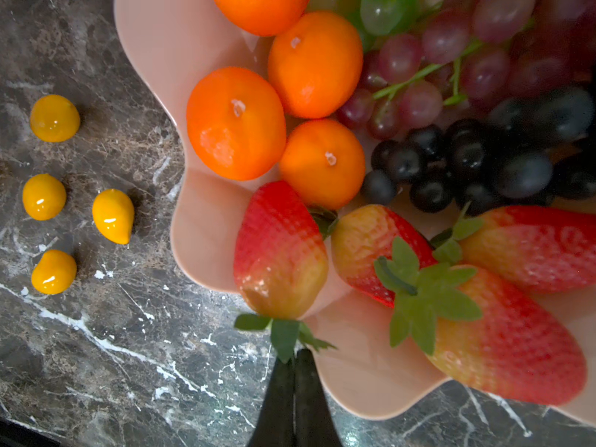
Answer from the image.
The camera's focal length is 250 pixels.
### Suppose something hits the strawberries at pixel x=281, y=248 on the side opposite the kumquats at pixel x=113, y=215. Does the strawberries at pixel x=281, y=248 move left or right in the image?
left

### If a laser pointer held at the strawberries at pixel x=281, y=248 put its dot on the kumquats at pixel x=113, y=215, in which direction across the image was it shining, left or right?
left

